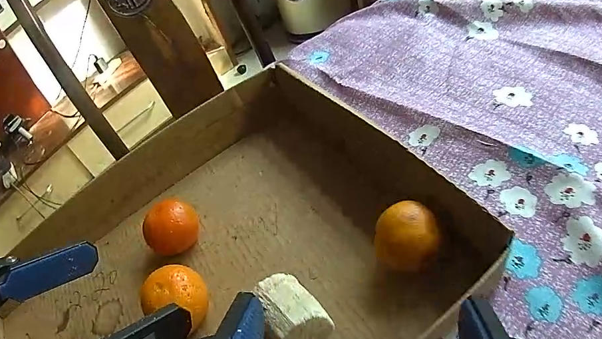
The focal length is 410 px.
Q1. After flipping this image so left swaps with right, is the orange near <407, 235> on the left or right?
(a) right
(b) left
A1. (b) left

Q2. Would choosing the orange near <407, 235> be an error if the request was for whichever of the orange near <407, 235> and the pale sugarcane chunk near <297, 322> is further right in the image?
(a) no
(b) yes
A2. (a) no

Q3. If a printer prints this photo starting from its top edge, which of the pale sugarcane chunk near <297, 322> or the orange near <407, 235> gets printed first?
(a) the orange
(b) the pale sugarcane chunk
A3. (a) the orange

